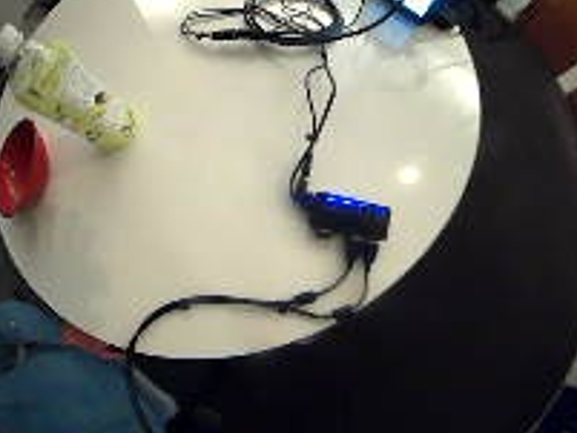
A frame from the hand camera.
what depth is the spot at x=331, y=196 at
Tell me briefly.
=> Depth: 9.2 in.
Tell me how far into the scene the spot at x=122, y=190 sits, measured from the camera. Tell me briefly.
=> 9.3 in from the camera.
what depth is the spot at x=196, y=233 at
Tell me briefly.
=> Looks like 9.5 in.
How much is the distance from the spot at x=208, y=276 to the spot at x=331, y=196? Tell me briefly.
=> Straight line: 6.6 in.
I want to know how far the spot at x=414, y=124 is from the camera. Tell me briefly.
=> Estimated at 10.7 in.
Distance of the spot at x=208, y=276 from the lens? Answer in a sentence.
=> The camera is 9.4 in from the spot at x=208, y=276.
distance from camera to the spot at x=340, y=139? Tell me briefly.
=> Looks like 10.2 in.
Tell me the distance between the camera and the spot at x=179, y=205. Answer in a sentence.
=> That's 9.5 in.
